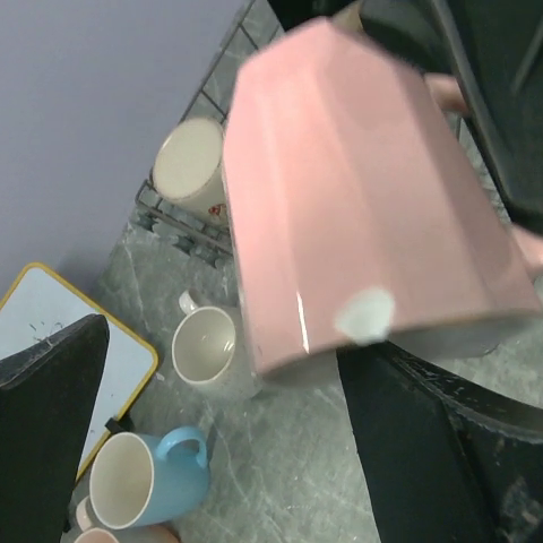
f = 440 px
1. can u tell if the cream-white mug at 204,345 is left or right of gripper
Left
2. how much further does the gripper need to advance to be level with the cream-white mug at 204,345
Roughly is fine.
Approx. 17 centimeters
